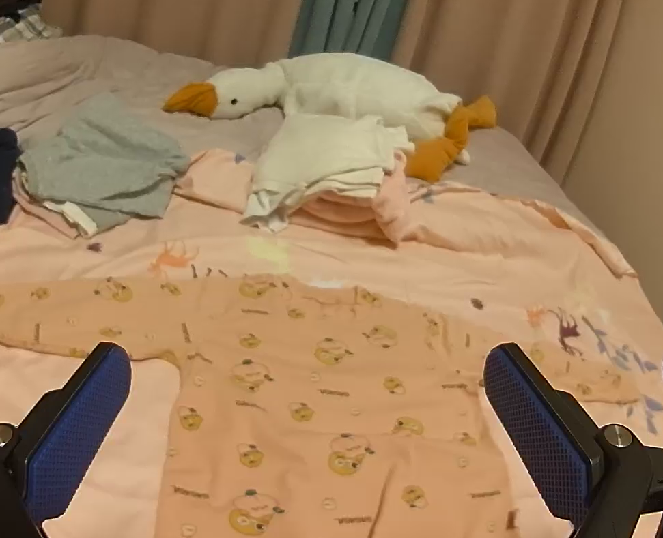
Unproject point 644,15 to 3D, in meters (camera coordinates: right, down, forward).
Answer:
(1.285, -0.961, 1.104)

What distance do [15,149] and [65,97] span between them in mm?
338

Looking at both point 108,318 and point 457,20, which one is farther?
point 457,20

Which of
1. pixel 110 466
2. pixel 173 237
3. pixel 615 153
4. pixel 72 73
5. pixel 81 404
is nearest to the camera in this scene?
pixel 81 404

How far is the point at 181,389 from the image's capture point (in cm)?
39.5

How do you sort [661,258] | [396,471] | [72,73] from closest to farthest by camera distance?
[396,471] → [72,73] → [661,258]

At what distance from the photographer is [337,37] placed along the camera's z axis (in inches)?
50.07

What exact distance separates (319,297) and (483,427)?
279 millimetres

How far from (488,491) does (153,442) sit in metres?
0.336

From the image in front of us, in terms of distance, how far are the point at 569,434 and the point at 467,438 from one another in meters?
0.408

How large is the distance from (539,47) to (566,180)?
2.076ft

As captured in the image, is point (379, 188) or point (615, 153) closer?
point (379, 188)

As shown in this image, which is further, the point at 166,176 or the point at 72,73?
the point at 72,73

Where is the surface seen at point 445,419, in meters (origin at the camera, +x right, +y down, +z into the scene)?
(0.132, 0.175, 0.454)

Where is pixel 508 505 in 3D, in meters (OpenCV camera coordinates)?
(0.187, 0.253, 0.366)

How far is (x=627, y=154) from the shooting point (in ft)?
4.296

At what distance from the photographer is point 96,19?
1.140 metres

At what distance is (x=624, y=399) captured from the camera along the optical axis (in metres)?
0.533

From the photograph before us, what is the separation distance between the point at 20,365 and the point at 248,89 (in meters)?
0.824

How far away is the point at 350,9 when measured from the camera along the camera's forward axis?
4.009ft

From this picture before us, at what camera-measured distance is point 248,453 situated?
36.1 centimetres

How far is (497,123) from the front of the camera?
1487mm

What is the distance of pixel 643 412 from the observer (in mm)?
518
